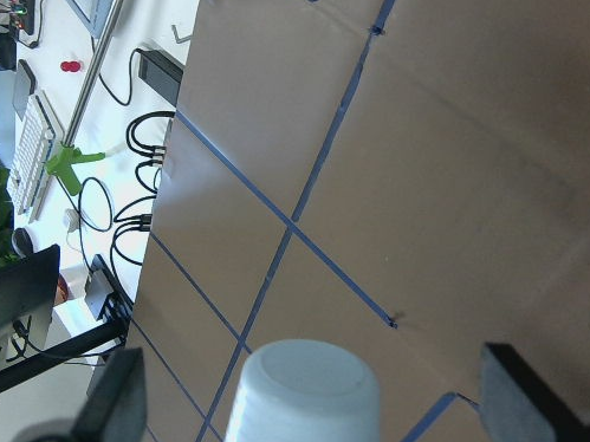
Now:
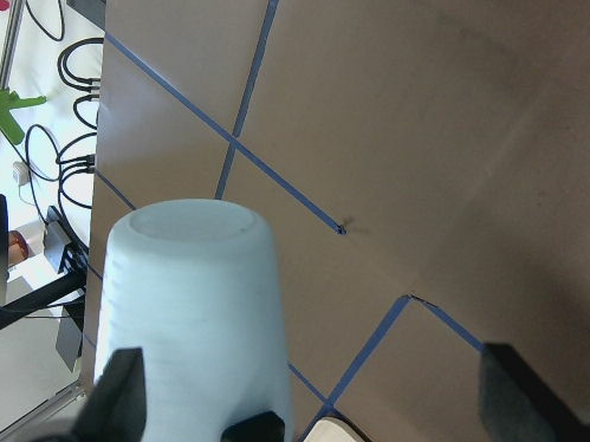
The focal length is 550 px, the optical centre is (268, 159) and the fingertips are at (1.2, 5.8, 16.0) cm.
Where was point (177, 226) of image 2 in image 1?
[301, 377]
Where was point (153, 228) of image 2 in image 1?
[281, 374]
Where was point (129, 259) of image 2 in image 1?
[261, 400]
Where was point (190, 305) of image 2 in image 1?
out of view
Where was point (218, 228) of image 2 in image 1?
[337, 381]
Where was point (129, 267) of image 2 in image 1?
[261, 407]
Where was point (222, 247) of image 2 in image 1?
[342, 404]
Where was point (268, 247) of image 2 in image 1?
[376, 401]
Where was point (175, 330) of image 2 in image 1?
out of view
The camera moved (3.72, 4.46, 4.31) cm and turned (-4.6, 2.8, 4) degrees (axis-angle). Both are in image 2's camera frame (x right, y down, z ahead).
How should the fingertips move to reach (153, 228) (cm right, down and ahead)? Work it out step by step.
Match in image 1: (281, 374)
Lens distortion: small
Corrected for the turn = (281, 374) rotated by (4.6, -2.8, -4) degrees = (267, 324)
Disparity in x = 267 - 153 = 114 px
Pixels from centre = 267 - 268 = -1 px
Depth = (focal length * move right - pixels from centre * move ahead) / disparity = (550 * 3.72 - (-1) * 4.31) / 114 = (2046 - (-4.31)) / 114 = 2050.31 / 114 = 18.0 cm
Right of the camera = (x - centre x) * depth / focal length = (153 - 268) * 18.0 / 550 = -3.8 cm
Down from the camera = (y - centre y) * depth / focal length = (228 - 159) * 18.0 / 550 = 2.3 cm
From the fingertips = (right, down, depth) - fingertips = (-3.8, 2.3, 18.0) - (1.2, 5.8, 16.0) = (-5.0, -3.5, 2.0) cm
Between the fingers? no
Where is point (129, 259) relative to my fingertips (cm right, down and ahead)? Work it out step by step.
Match in image 1: (261, 400)
Lens distortion: small
Corrected for the turn = (261, 400) rotated by (4.6, -2.8, -4) degrees = (250, 350)
Disparity in x = 250 - 129 = 121 px
Pixels from centre = 250 - 268 = -18 px
Depth = (focal length * move right - pixels from centre * move ahead) / disparity = (550 * 3.72 - (-18) * 4.31) / 121 = (2046 - (-77.58)) / 121 = 2123.58 / 121 = 17.6 cm
Right of the camera = (x - centre x) * depth / focal length = (129 - 268) * 17.6 / 550 = -4.4 cm
Down from the camera = (y - centre y) * depth / focal length = (259 - 159) * 17.6 / 550 = 3.2 cm
From the fingertips = (right, down, depth) - fingertips = (-4.4, 3.2, 17.6) - (1.2, 5.8, 16.0) = (-5.6, -2.6, 1.6) cm
Between the fingers? no
